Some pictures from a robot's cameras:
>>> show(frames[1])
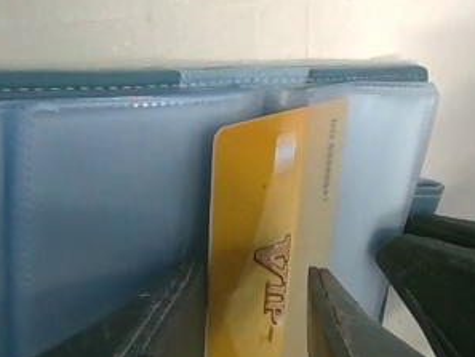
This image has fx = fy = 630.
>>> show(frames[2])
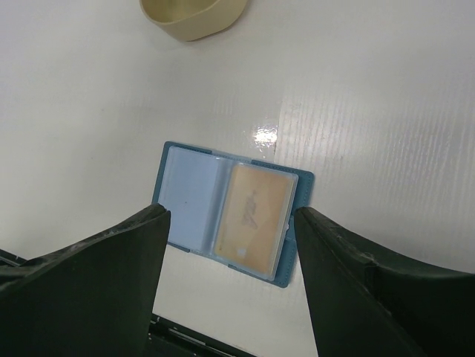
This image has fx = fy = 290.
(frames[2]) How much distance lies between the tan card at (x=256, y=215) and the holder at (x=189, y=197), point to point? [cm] 7.3 cm.
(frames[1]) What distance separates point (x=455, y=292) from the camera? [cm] 19.0 cm.
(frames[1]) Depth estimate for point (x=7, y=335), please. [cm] 13.3 cm.
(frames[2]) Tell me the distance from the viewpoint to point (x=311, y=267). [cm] 12.0 cm.
